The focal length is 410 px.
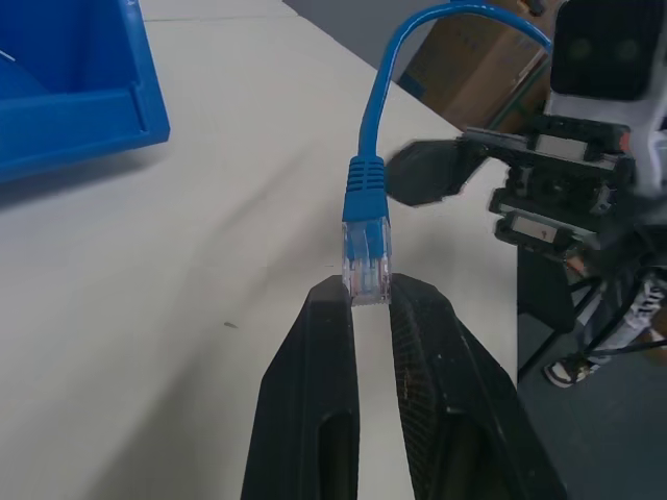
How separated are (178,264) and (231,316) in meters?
0.038

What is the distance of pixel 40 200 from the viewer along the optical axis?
0.188m

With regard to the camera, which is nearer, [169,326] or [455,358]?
[455,358]

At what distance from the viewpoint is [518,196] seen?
0.193 m

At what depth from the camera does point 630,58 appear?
0.161m

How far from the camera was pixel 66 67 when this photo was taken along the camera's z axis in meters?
0.210

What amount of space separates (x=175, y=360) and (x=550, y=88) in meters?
0.204

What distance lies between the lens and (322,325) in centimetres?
7.6

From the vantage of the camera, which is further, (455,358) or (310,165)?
(310,165)

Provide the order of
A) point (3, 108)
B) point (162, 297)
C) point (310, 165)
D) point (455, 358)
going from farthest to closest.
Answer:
point (310, 165), point (162, 297), point (3, 108), point (455, 358)

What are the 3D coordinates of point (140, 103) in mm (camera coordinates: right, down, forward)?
(-93, -71, 195)

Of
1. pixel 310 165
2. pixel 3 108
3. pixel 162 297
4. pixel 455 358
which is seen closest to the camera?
pixel 455 358

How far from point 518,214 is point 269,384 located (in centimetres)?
16.0

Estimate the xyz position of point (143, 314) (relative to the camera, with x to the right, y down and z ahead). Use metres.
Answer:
(-0.082, 0.027, 0.177)

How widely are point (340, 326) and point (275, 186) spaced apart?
0.222m

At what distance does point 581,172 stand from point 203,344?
17.8 centimetres

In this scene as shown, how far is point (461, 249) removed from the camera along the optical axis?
0.360 metres

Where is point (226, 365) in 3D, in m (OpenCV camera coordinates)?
(-0.047, 0.050, 0.181)

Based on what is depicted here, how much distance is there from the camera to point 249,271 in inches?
8.78

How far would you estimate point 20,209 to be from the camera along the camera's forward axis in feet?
0.590

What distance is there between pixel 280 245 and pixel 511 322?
0.197 meters

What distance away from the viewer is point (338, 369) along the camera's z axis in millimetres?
66
